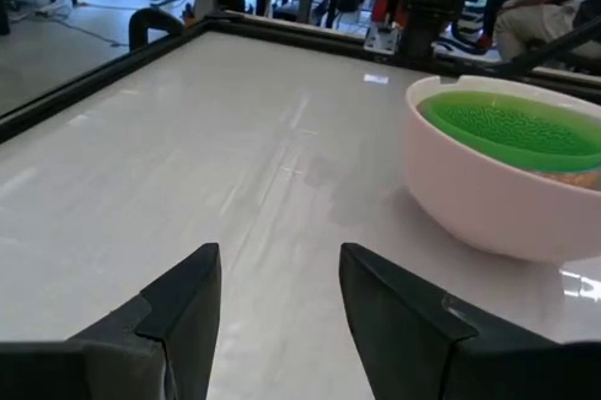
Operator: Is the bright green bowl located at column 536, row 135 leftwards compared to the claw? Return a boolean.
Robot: False
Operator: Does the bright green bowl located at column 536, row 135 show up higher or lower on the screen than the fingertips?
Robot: Higher
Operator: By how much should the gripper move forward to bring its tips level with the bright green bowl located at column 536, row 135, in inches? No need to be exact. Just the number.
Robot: 9
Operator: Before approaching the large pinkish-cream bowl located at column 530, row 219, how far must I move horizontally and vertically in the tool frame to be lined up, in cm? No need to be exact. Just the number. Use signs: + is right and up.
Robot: (+17, -4)
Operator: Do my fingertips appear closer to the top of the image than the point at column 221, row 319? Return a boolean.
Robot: True
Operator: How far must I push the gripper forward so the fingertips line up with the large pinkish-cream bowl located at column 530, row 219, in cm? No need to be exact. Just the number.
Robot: 13
